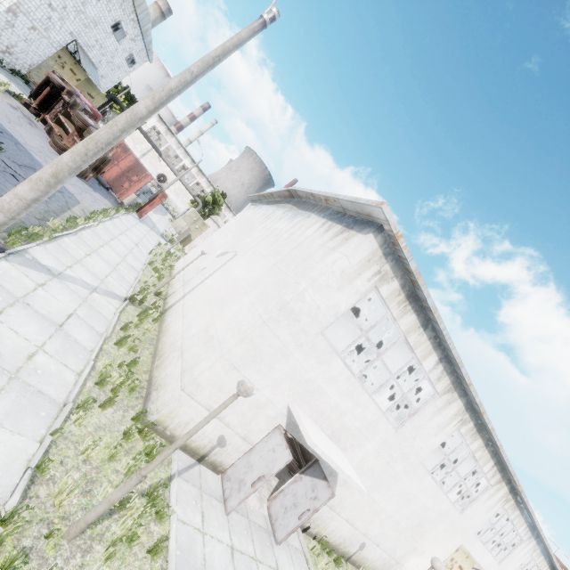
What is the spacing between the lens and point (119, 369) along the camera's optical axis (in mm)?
7855

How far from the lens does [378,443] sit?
10180mm

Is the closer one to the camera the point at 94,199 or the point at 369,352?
the point at 94,199

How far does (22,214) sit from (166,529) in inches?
294

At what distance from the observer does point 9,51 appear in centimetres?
1988

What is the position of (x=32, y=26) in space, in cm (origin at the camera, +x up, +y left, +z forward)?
(1759, 1717, 1938)

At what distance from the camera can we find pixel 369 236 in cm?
755

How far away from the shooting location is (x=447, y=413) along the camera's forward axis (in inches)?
432

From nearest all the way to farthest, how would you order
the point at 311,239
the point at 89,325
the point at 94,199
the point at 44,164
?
the point at 89,325
the point at 311,239
the point at 44,164
the point at 94,199

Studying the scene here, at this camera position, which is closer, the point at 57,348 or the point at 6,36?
the point at 57,348

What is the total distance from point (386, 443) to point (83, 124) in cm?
2282

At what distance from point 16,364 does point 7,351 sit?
12.4 inches

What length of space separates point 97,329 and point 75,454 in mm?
3960

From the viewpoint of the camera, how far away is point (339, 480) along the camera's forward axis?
1012 cm

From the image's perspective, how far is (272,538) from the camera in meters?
8.45

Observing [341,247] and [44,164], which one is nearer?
[341,247]

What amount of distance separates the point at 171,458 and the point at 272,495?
4338 mm

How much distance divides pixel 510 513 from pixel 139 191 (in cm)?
4375

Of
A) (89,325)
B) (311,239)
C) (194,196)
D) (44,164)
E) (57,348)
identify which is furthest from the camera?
(194,196)

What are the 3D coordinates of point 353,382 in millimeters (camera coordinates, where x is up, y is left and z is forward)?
(-3053, -2133, 8922)

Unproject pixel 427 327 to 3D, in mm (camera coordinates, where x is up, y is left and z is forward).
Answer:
(-1372, -4636, 9242)

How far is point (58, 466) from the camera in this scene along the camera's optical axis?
15.5 ft

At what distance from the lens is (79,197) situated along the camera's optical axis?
14992 mm
